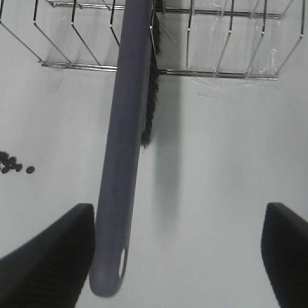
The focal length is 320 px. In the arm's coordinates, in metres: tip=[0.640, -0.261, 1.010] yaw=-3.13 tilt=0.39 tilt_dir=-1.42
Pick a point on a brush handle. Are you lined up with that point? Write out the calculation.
Brush handle: at (124, 161)
Where the gripper would land: (185, 171)
Offset right in the picture ~ -0.051 m
Offset up in the picture ~ 0.018 m
Picture right, in the arm's axes = (cos(yaw), sin(yaw)) = (cos(-3.13), sin(-3.13)) = (-1.000, -0.012)
Picture up, in the arm's axes = (-sin(yaw), cos(yaw)) = (0.012, -1.000)
Move = offset right * picture right + offset up * picture up = -0.051 * (-1.000, -0.012) + 0.018 * (0.012, -1.000) = (0.051, -0.017) m
New position = tip + move = (0.640, -0.261) + (0.051, -0.017) = (0.691, -0.278) m
Distance to move = sqrt(0.051**2 + (-0.017)**2) = 0.054 m
Lined up (within 0.02 m)? 0.054 >= 0.02, so no
